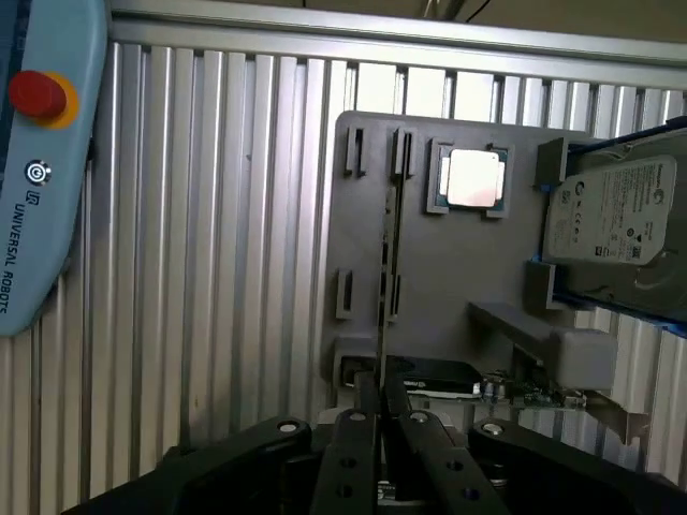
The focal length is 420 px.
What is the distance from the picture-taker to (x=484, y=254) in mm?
339

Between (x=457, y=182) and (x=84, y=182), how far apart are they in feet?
0.95

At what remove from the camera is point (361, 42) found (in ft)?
1.09

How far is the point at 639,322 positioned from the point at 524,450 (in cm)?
34.5

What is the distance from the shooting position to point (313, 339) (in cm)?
34.7

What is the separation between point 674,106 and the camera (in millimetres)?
348

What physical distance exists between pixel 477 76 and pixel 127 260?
316 mm

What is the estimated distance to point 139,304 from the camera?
0.34 metres

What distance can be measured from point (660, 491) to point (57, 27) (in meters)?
0.38

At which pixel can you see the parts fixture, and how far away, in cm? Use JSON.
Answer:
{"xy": [451, 333], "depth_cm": 34.3}

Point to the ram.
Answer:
(390,259)

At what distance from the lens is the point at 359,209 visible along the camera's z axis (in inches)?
13.12

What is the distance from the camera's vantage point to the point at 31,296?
0.30 meters

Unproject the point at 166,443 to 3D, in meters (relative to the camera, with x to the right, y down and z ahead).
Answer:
(-0.145, 0.150, 0.346)

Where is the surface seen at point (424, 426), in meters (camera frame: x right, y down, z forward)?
(0.020, 0.041, 0.104)

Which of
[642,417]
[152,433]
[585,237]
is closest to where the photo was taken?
[642,417]

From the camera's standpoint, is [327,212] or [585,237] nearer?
[585,237]

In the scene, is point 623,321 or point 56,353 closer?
point 56,353

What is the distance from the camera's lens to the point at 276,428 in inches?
3.97
